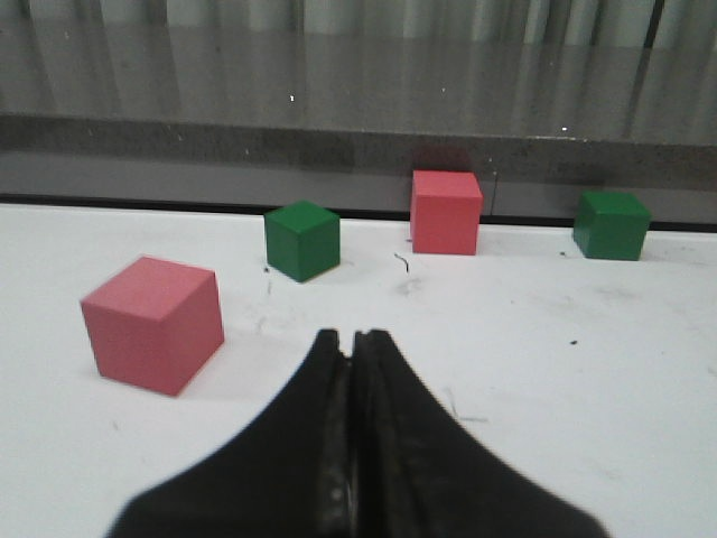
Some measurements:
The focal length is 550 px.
Q: In the camera image, the large pink cube at (x=152, y=318) is present on which side of the dark green cube at (x=303, y=230): left or right?
A: Left.
Q: If the arm picks up the dark green cube at (x=303, y=230) and sets it down on the large pink cube at (x=152, y=318), is its sideways motion in the image rightward?
A: No.
Q: Treating the image as a 2D array with row 0 at the bottom, is the large pink cube at (x=152, y=318) in a higher-numbered row than the dark green cube at (x=303, y=230)?
A: No.
